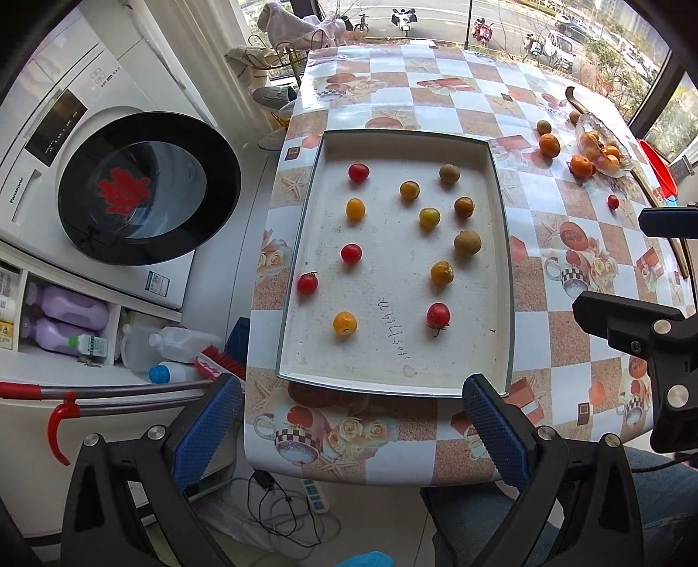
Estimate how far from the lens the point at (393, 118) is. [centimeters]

32.6

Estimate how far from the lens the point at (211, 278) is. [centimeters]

91.5

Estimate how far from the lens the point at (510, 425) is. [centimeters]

7.0

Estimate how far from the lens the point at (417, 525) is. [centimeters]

63.6

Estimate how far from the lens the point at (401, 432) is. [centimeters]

22.9

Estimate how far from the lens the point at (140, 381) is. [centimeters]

53.4

